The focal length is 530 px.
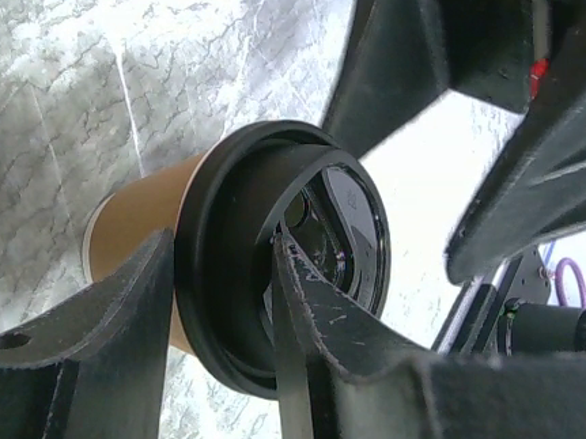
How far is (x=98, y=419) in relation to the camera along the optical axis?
0.244 feet

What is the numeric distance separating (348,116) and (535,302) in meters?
0.404

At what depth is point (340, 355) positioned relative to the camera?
7.1 centimetres

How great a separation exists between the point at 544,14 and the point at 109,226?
169 mm

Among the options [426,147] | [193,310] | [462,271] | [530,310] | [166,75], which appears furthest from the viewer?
[530,310]

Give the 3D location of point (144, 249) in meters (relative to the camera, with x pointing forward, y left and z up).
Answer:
(0.124, 0.035, -0.007)

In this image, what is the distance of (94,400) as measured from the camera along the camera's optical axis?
0.072 metres

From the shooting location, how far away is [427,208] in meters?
0.421

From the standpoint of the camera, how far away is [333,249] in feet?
0.572

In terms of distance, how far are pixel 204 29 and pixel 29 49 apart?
0.095 metres

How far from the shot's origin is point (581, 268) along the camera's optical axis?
646mm

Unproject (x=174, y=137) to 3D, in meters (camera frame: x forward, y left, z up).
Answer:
(0.255, 0.058, 0.040)

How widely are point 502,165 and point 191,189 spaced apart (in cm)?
8.7

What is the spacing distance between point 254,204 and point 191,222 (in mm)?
18

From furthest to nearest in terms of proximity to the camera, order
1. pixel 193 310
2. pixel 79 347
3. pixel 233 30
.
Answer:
pixel 233 30 → pixel 193 310 → pixel 79 347

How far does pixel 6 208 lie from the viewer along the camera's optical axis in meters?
0.198

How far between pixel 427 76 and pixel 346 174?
74 millimetres

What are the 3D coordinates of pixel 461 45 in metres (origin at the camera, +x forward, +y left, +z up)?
(0.215, -0.067, 0.070)

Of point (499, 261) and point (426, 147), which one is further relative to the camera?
point (426, 147)

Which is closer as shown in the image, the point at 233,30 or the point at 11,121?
the point at 11,121

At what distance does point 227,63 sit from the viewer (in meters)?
0.280

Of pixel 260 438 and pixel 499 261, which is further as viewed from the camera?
pixel 260 438

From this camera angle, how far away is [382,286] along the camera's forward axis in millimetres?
187
